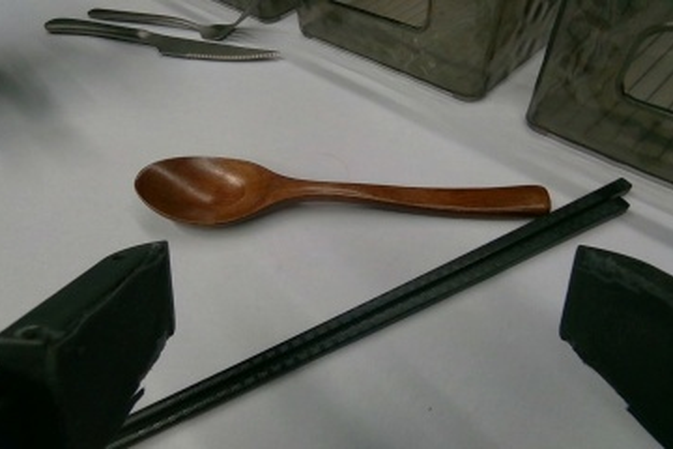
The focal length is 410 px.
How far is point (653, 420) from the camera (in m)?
0.066
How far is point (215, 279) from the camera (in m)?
0.169
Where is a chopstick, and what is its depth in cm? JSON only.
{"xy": [599, 206], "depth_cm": 16.5}
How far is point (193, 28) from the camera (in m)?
0.323
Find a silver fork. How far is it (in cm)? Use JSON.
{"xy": [214, 32], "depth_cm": 31.2}
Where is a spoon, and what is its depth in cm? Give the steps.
Position in the image: (202, 191)
Edges: (137, 191), (546, 191)
Apparent span = 546 - 137 = 409 px
Physical span ≈ 18.0 cm
Distance = focal length × physical span / apparent span = 410 × 18.0 / 409 = 18.0 cm
